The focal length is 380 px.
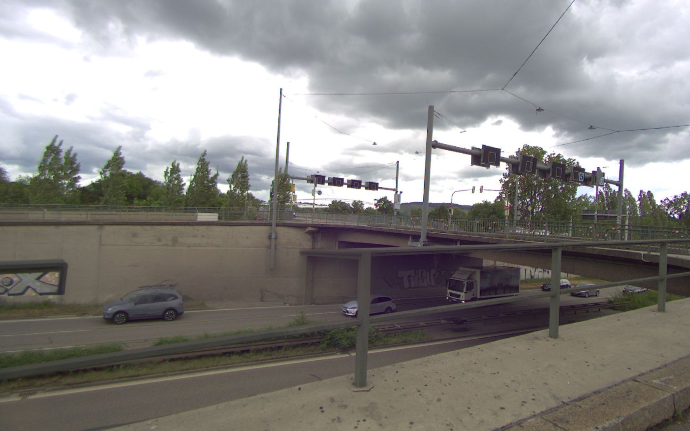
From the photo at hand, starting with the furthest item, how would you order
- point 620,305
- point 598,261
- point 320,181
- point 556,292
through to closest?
point 320,181
point 556,292
point 620,305
point 598,261

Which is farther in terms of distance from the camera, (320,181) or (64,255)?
(320,181)

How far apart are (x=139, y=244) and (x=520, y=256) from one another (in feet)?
88.6

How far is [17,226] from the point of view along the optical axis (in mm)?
26407

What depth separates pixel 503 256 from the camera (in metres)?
20.9

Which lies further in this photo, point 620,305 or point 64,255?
point 620,305

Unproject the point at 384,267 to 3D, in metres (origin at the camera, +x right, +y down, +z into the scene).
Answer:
(4.29, 5.36, 40.69)

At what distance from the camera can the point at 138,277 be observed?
29.8 metres

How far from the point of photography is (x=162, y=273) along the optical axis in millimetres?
30591

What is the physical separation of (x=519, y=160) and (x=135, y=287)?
30658 millimetres

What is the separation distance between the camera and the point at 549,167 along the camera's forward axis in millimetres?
30218

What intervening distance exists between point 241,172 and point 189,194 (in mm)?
7816

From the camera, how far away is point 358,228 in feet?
111

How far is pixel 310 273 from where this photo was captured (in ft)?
120

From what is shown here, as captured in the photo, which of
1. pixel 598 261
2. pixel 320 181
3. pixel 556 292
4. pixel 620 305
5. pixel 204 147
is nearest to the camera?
pixel 598 261

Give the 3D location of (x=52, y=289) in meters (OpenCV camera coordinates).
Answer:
(-20.53, 4.96, 27.37)

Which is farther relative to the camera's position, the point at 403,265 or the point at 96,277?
the point at 403,265

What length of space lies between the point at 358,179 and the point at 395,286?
865 inches

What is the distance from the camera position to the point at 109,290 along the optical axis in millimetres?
28189

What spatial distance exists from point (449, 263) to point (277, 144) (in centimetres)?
2468

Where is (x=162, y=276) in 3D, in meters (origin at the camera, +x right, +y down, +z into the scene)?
(-14.43, 4.65, 30.62)

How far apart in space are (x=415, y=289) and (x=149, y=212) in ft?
90.1

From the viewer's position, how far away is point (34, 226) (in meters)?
26.8
